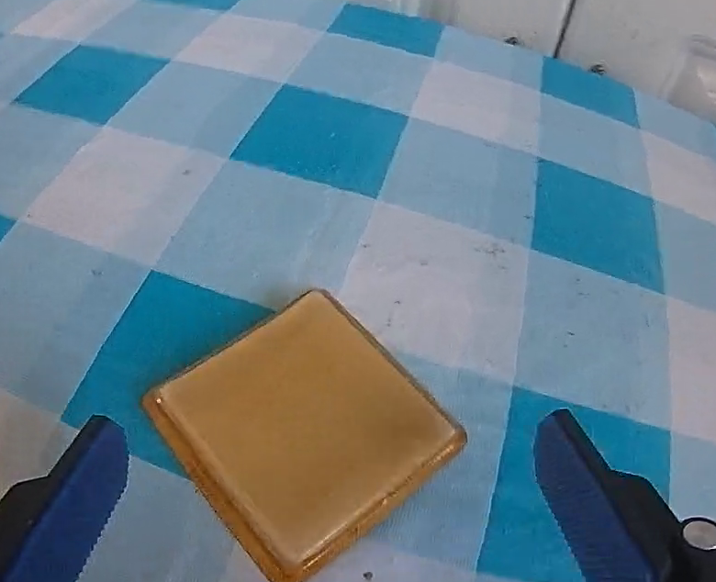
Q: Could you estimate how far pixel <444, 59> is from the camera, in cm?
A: Somewhere near 26.5 centimetres.
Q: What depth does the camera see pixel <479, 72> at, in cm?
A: The depth is 26.1 centimetres.
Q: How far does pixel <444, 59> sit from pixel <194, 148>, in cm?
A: Straight line: 13.8 centimetres.
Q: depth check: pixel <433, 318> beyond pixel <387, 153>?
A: no
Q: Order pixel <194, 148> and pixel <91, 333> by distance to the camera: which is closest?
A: Pixel <91, 333> is closer to the camera.
